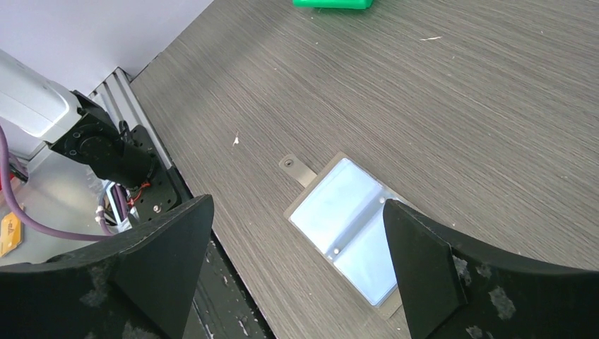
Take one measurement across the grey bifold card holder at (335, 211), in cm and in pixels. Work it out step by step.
Actual size: about 10.1 cm
Edge pixels: (320, 253), (389, 187)
Size in the image = sqrt((389 - 320)^2 + (253 - 187)^2) = 95 px
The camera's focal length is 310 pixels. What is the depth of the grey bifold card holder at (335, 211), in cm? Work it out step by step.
Depth = focal length * actual size / size in the image = 310 * 10.1 / 95 = 33.0 cm
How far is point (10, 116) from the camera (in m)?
0.318
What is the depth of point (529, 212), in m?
0.275
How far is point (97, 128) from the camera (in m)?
0.375
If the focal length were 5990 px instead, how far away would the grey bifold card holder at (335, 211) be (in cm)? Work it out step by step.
Depth = focal length * actual size / size in the image = 5990 * 10.1 / 95 = 636.8 cm
